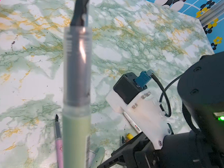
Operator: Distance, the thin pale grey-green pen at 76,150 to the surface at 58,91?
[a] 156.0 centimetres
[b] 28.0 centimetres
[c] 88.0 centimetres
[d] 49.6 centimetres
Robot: [b] 28.0 centimetres
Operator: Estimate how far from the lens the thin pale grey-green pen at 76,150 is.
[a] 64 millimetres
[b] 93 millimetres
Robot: [a] 64 millimetres
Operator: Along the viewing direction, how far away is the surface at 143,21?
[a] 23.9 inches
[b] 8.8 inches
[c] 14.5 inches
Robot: [a] 23.9 inches
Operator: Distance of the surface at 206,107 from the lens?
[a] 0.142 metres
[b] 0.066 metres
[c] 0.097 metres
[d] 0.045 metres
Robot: [a] 0.142 metres
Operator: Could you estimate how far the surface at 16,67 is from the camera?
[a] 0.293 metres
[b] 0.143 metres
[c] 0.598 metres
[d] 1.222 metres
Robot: [a] 0.293 metres
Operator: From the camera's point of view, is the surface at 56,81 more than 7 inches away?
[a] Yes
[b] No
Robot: [a] Yes
